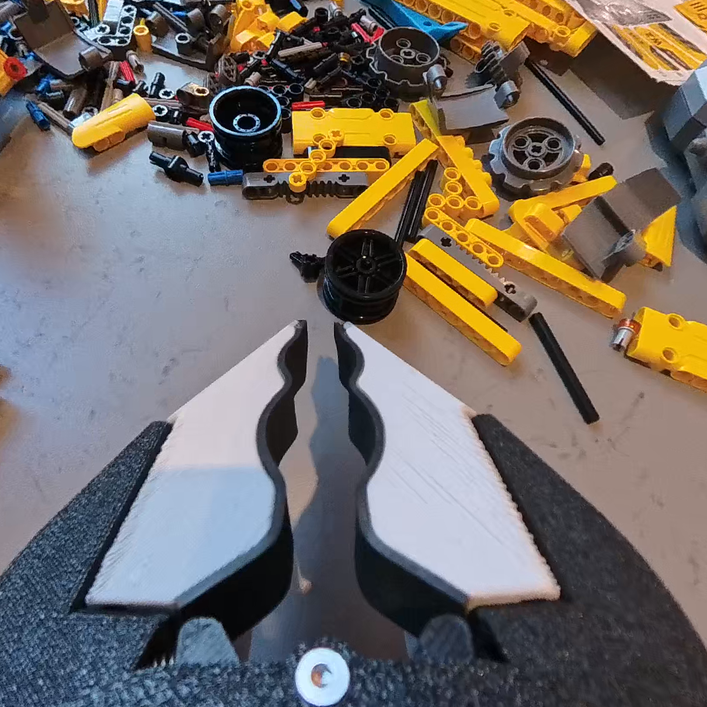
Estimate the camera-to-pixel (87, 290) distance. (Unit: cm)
18.0 centimeters
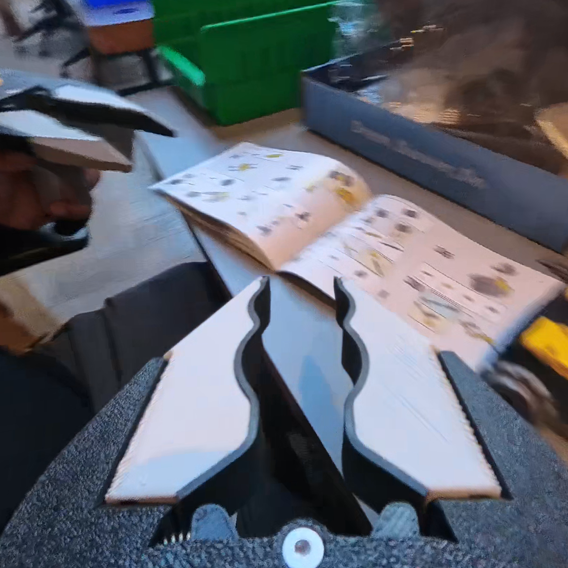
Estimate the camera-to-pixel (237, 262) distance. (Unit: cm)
30.1 centimeters
